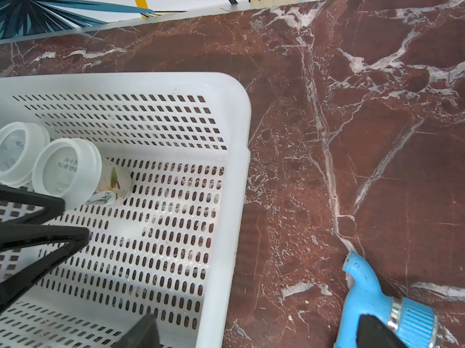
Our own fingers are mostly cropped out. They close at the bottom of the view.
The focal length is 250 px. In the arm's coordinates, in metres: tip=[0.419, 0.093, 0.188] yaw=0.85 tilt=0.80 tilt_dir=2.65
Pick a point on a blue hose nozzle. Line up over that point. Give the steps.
Blue hose nozzle: pixel (365, 301)
Going straight down, the gripper lands at: (294, 294)
Gap right in the image ≈ 0.063 m
Gap up in the image ≈ -0.002 m
Image right, in the arm's axes = (cos(yaw), sin(yaw)) = (cos(0.85), sin(0.85)) = (0.660, 0.751)
Image up, in the arm's axes = (-sin(yaw), cos(yaw)) = (-0.751, 0.660)
Move = gap right × image right + gap up × image up = 0.063 × (0.660, 0.751) + (-0.002) × (-0.751, 0.660) = (0.043, 0.046) m
New position = tip + move = (0.419, 0.093) + (0.043, 0.046) = (0.462, 0.139) m
Length of the move = √(0.043² + 0.046²) = 0.063 m
Lined up before the move (within 0.02 m)? 0.063 ≥ 0.02, so no
